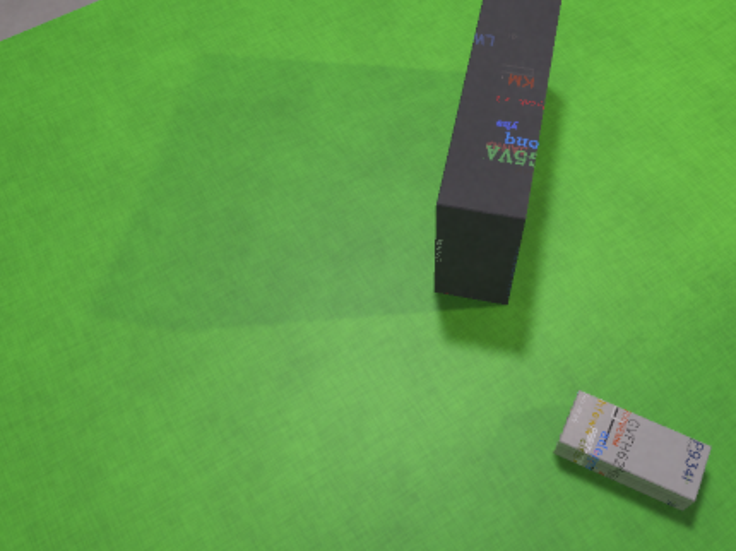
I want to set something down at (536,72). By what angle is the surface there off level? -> 0°
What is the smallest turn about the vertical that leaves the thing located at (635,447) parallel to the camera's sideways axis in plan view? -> 27°
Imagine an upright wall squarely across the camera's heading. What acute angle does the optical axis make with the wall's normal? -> 62°
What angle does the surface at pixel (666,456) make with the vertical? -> 90°
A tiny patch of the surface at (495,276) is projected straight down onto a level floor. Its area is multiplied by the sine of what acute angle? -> 0°
